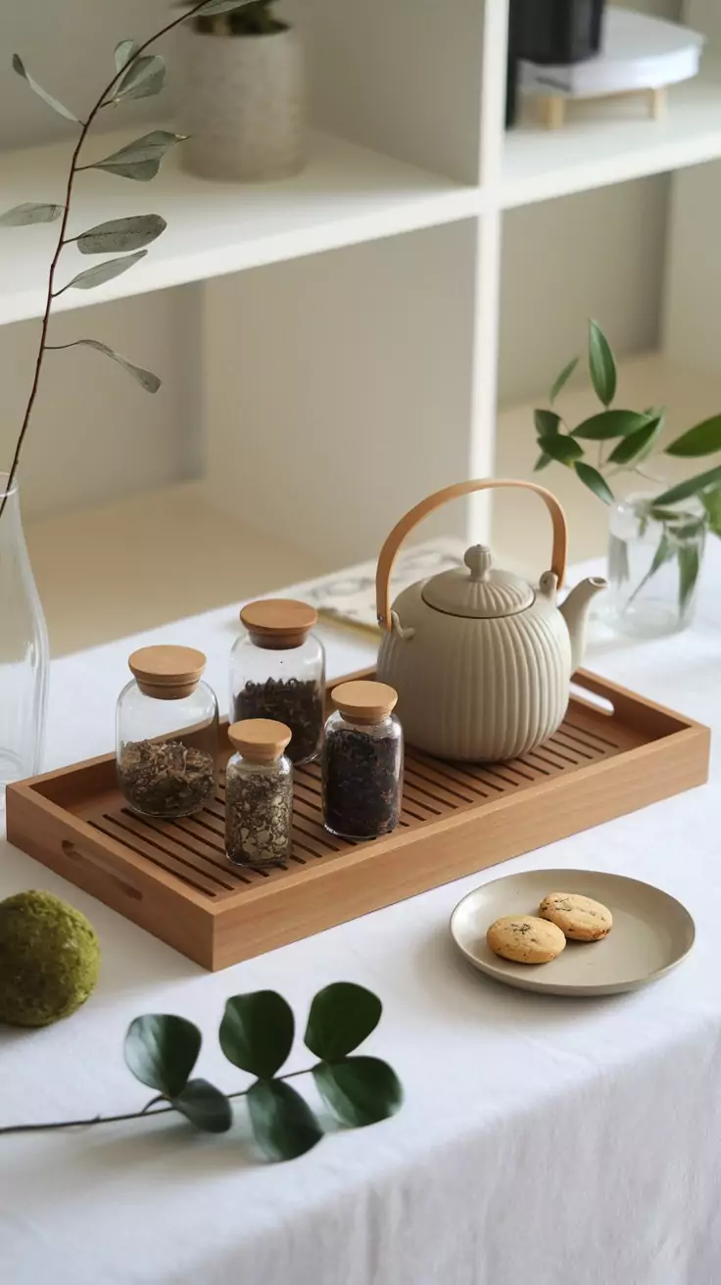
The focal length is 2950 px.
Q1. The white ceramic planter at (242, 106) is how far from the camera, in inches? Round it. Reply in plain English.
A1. From the lens, the white ceramic planter at (242, 106) is about 100 in away.

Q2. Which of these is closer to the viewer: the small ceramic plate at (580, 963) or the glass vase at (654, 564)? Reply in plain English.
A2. Of the small ceramic plate at (580, 963) and the glass vase at (654, 564), the lower depth value goes to the small ceramic plate.

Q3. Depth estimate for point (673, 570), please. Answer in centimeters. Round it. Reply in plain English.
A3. The distance between the lens and point (673, 570) is 235 cm.

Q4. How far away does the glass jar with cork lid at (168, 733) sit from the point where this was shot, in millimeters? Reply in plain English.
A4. From where the picture was taken, the glass jar with cork lid at (168, 733) is about 1986 mm away.

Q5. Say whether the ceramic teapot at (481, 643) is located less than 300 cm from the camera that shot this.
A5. Yes.

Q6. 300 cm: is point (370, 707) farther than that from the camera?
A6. No.

